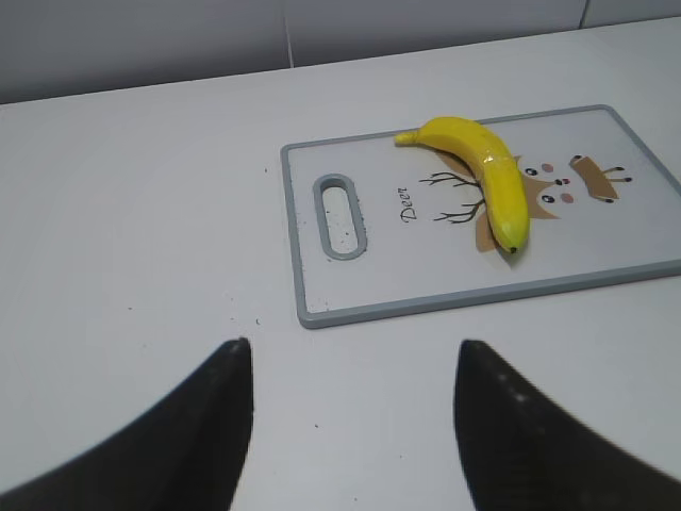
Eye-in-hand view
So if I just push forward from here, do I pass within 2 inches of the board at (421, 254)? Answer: No
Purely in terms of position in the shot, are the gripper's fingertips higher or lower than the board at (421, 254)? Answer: Lower
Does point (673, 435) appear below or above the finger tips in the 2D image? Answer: Below
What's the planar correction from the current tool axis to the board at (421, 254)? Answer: 2.5 inches right, then 3.8 inches down
